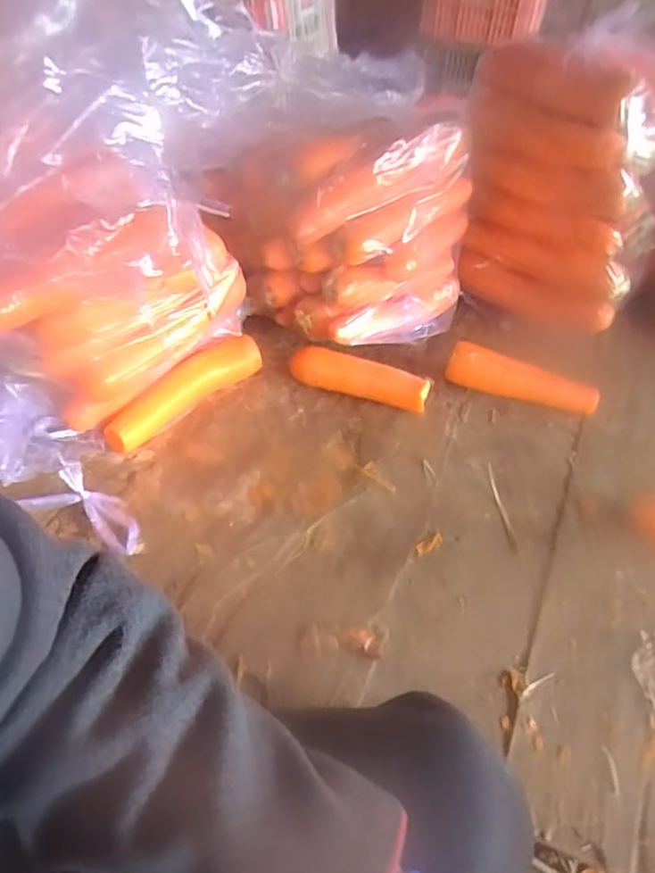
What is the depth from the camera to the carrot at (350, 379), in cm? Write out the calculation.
Edge pixels: (290, 358), (427, 397)
Actual size across the view ≈ 16.0 cm
Size in the image = sqrt((427 - 290)^2 + (397 - 358)^2) = 142 px
Focal length ≈ 630 px
Depth = focal length * actual size / size in the image = 630 * 16.0 / 142 = 71.0 cm
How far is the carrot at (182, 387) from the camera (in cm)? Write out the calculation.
Edge pixels: (104, 440), (256, 344)
Actual size across the view ≈ 19.6 cm
Size in the image = sqrt((256 - 104)^2 + (440 - 344)^2) = 180 px
Depth = focal length * actual size / size in the image = 630 * 19.6 / 180 = 68.6 cm
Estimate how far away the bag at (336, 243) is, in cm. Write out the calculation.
Edge pixels: (203, 217), (467, 217)
Actual size across the view ≈ 30.2 cm
Size in the image = 467 - 203 = 264 px
Depth = focal length * actual size / size in the image = 630 * 30.2 / 264 = 72.1 cm
